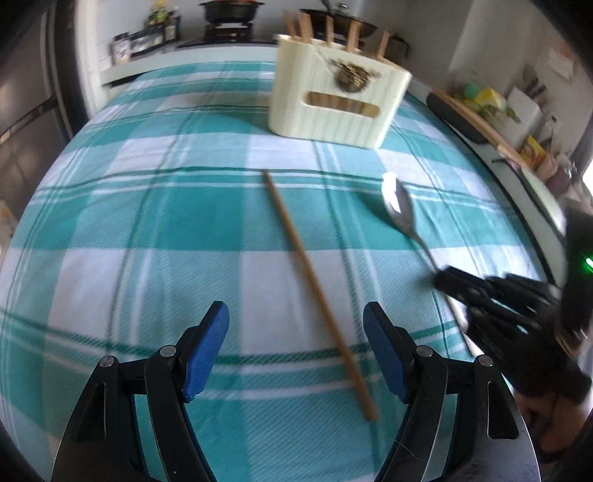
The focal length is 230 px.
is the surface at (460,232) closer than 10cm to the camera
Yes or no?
No
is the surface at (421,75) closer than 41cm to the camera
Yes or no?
No
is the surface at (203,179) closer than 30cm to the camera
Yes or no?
Yes
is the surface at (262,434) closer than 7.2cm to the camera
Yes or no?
No
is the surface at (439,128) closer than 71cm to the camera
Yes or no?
Yes
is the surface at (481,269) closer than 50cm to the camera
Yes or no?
Yes
